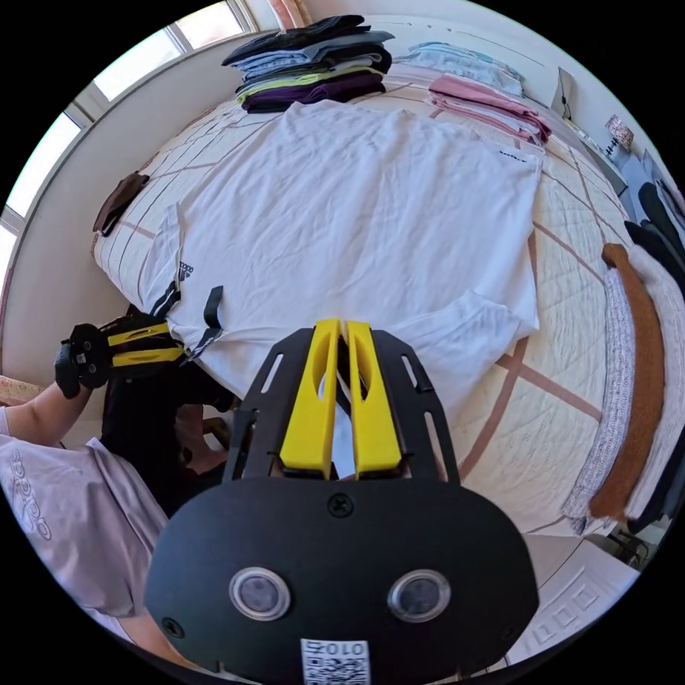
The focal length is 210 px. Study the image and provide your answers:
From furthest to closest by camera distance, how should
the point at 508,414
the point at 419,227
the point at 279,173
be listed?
the point at 279,173, the point at 419,227, the point at 508,414

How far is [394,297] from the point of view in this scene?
0.596ft

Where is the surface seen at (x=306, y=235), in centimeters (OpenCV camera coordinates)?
(-4.0, -11.8, 21.2)

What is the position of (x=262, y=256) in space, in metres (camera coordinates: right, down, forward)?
(-0.091, -0.099, 0.218)

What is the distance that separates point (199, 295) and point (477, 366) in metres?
0.318

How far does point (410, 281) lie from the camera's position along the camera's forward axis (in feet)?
0.596

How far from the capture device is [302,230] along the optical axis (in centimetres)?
21.4

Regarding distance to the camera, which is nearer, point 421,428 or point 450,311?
point 421,428

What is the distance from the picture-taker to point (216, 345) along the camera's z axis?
0.220 m

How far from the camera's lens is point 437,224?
0.190m

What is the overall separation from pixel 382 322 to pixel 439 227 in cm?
12.6

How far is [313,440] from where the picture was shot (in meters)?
0.063

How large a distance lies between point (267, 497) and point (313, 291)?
17.9cm

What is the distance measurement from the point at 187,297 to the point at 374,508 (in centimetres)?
31.0

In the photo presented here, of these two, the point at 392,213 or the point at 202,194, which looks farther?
the point at 202,194

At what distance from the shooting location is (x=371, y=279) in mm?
189

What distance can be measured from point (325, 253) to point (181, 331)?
0.215 meters

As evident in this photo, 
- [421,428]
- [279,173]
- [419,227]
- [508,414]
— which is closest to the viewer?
[421,428]

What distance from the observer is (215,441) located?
73.6 cm

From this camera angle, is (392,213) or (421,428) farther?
(392,213)

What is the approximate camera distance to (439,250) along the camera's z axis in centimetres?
18.3

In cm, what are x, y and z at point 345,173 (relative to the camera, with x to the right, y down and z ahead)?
(0.3, -22.5, 22.6)

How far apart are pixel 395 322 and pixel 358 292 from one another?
44 mm
